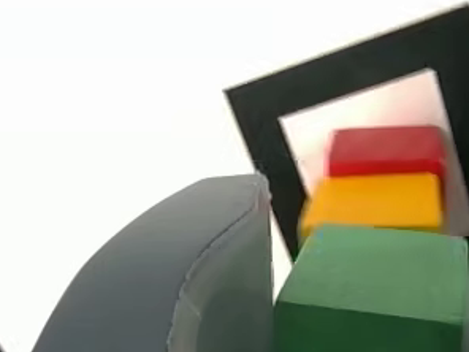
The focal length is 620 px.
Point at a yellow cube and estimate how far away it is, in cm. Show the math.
Pixel: (352, 200)
Opposite edges: (302, 210), (441, 199)
Size in the image = sqrt((441 - 302)^2 + (210 - 199)^2) = 139 px
Physical size: about 4.3 cm
Depth = focal length * physical size / size in the image = 620 * 4.3 / 139 = 19.2 cm
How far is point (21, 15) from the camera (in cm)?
24.8
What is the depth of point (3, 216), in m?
0.29
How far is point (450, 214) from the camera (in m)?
0.25
